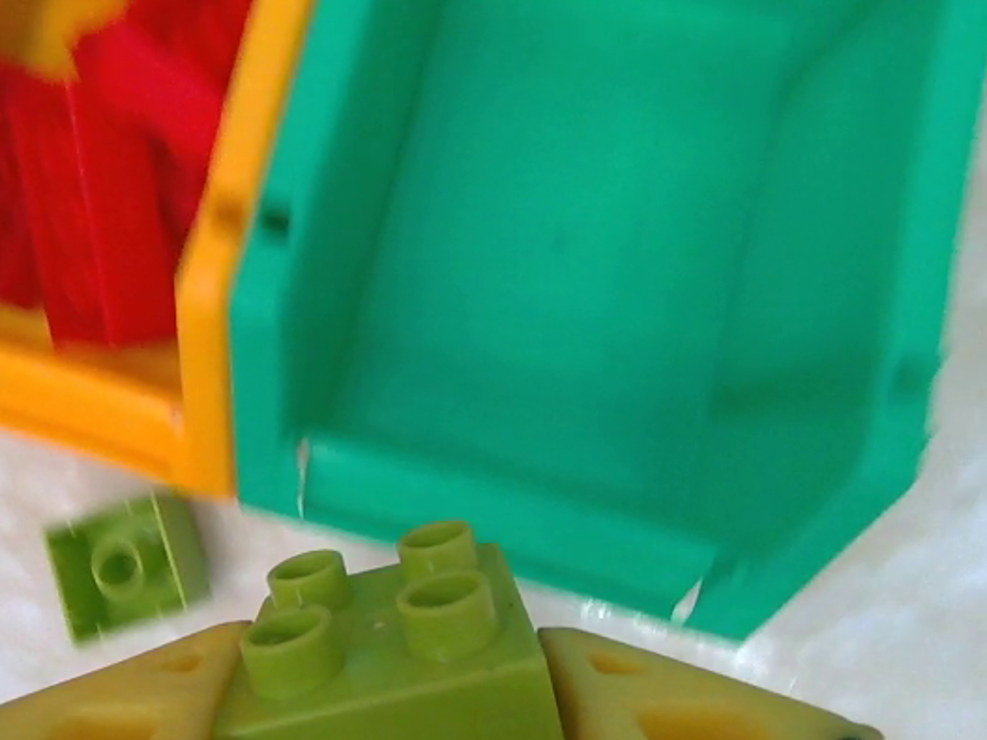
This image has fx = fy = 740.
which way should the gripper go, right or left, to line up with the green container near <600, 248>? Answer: Right.
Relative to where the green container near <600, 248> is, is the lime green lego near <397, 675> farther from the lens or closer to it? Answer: Closer.
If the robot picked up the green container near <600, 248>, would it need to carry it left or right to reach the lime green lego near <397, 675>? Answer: Left.
